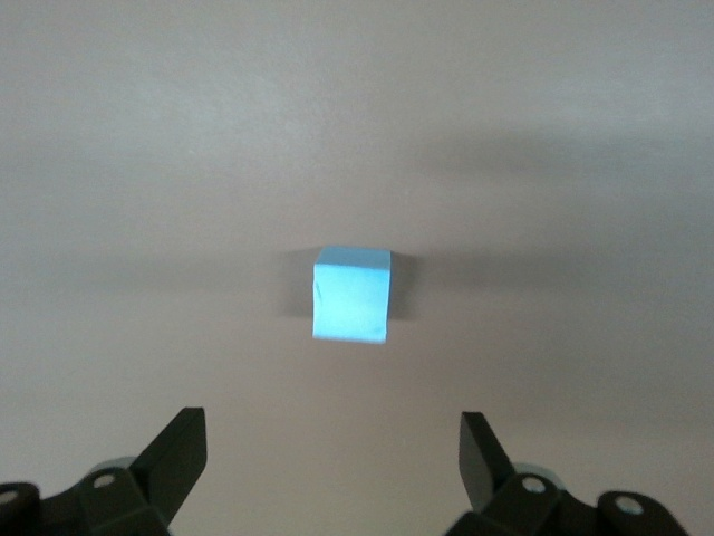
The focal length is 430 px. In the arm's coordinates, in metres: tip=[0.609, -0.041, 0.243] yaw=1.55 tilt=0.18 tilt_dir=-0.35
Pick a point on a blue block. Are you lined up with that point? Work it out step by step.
Blue block: at (350, 287)
Spot straight below the gripper: (360, 290)
Offset right in the picture: about -0.008 m
Offset up in the picture: about 0.003 m
Picture right, in the arm's axes = (cos(yaw), sin(yaw)) = (cos(1.55), sin(1.55)) = (0.021, 1.000)
Picture up, in the arm's axes = (-sin(yaw), cos(yaw)) = (-1.000, 0.021)
Move = offset right * picture right + offset up * picture up = -0.008 * (0.021, 1.000) + 0.003 * (-1.000, 0.021) = (-0.003, -0.008) m
New position = tip + move = (0.609, -0.041) + (-0.003, -0.008) = (0.606, -0.049) m
Length of the move = sqrt((-0.003)^2 + (-0.008)^2) = 0.009 m
Lined up (within 0.02 m)? 0.009 < 0.02, so yes
